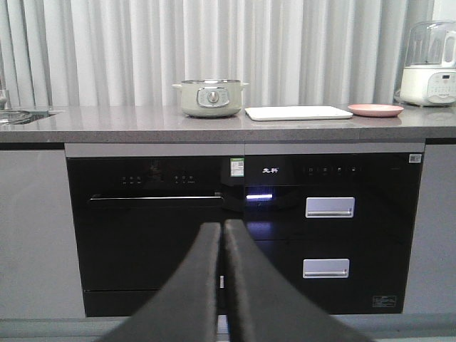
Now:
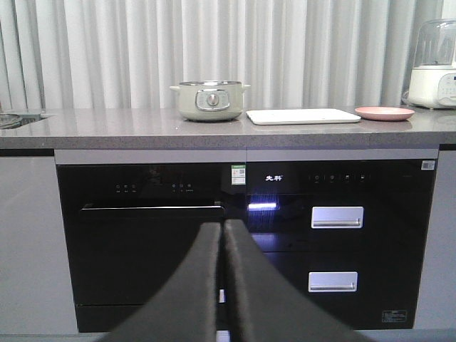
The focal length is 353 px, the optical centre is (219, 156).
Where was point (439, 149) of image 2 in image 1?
[426, 143]
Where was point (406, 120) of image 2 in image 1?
[396, 116]
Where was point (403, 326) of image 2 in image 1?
[393, 311]
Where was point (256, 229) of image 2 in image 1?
[253, 218]
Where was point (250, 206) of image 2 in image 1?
[248, 196]
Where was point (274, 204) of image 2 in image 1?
[270, 195]
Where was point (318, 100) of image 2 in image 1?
[314, 97]
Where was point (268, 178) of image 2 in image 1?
[265, 170]
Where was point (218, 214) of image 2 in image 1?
[218, 204]
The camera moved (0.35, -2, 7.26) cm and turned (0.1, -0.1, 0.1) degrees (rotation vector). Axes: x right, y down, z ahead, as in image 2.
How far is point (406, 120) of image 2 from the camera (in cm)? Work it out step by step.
In image 1: (396, 116)
Lens distortion: small
Corrected for the turn = (396, 116) rotated by (-0.1, 0.1, -0.1) degrees = (397, 116)
Disparity in x = 397 - 406 = -9 px, too small to triangulate
Depth: about 126.2 cm
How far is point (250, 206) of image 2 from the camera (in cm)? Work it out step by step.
In image 1: (248, 196)
Lens distortion: small
Corrected for the turn = (248, 196) rotated by (-0.1, 0.1, -0.1) degrees = (249, 197)
Disparity in y = 197 - 206 = -9 px, too small to triangulate
Depth: about 107.7 cm
